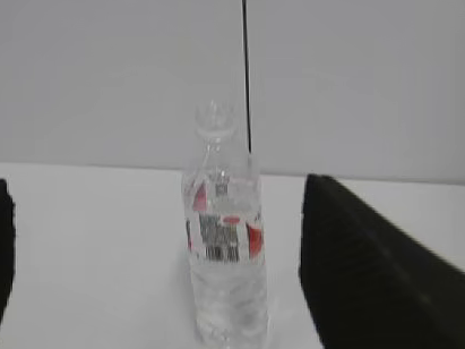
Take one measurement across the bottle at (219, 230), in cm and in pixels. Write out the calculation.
Real span: about 5.5 cm
Endpoints: (186, 233), (262, 227)
Span in the image = sqrt((262 - 186)^2 + (233 - 227)^2) = 76 px
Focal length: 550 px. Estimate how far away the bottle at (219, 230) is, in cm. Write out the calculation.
Depth = focal length * real span / span in the image = 550 * 5.5 / 76 = 39.8 cm
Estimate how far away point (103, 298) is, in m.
0.53
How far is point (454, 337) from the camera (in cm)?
6.5
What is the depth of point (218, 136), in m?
0.37
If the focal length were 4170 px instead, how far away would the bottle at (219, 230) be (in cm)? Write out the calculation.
Depth = focal length * real span / span in the image = 4170 * 5.5 / 76 = 301.8 cm
